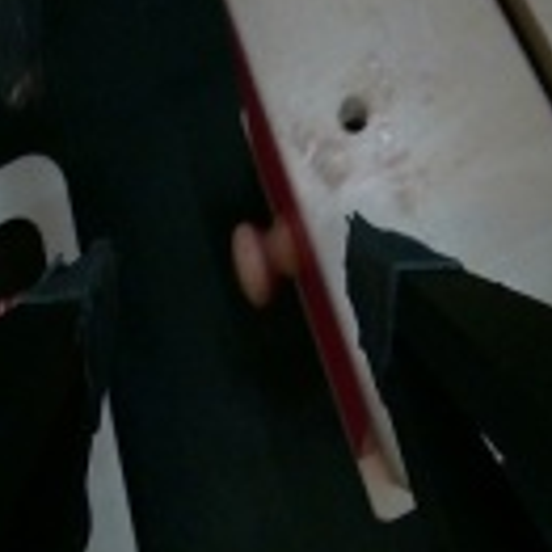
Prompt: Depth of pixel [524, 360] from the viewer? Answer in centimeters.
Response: 9.2 centimeters.

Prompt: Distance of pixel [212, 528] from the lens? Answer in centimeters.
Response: 26.5 centimeters.

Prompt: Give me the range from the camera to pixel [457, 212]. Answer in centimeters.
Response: 17.9 centimeters.

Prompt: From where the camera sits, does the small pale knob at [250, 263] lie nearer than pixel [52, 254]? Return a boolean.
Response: True

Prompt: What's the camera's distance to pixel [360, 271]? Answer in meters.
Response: 0.140 meters.

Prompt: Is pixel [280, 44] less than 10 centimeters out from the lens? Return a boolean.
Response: False

